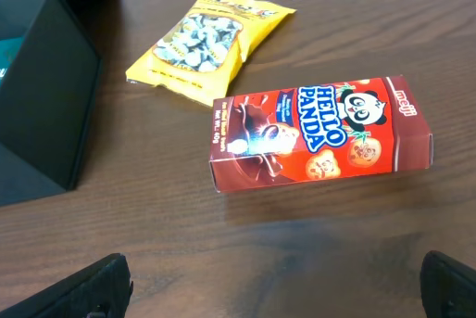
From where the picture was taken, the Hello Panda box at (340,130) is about 8 inches away.
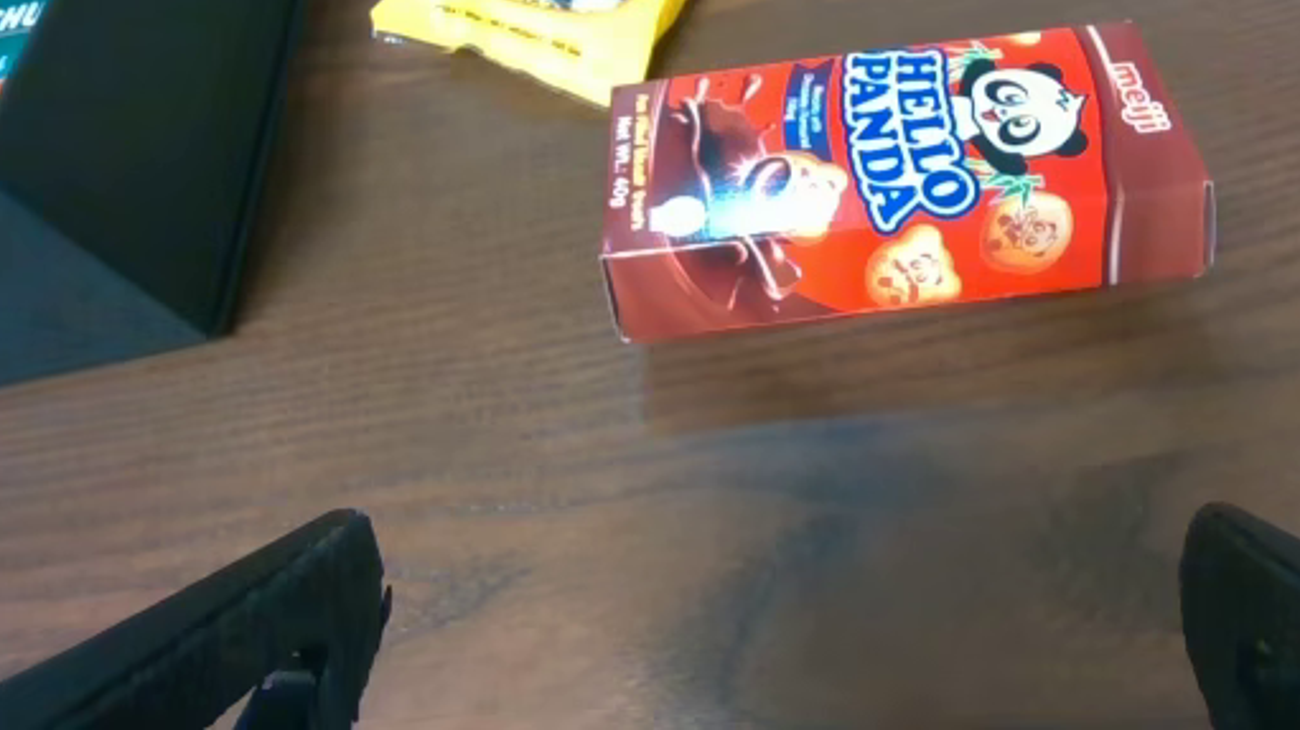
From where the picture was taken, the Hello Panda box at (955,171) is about 8 inches away.
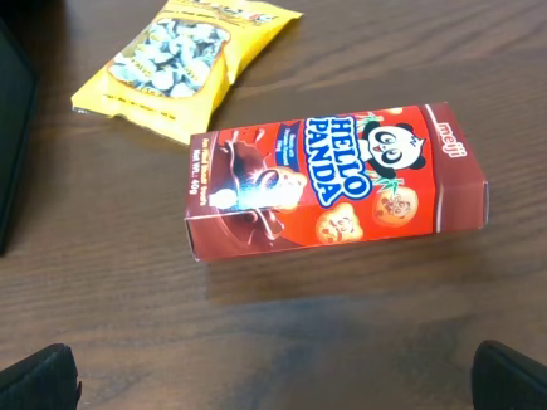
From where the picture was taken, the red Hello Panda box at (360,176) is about 8 inches away.
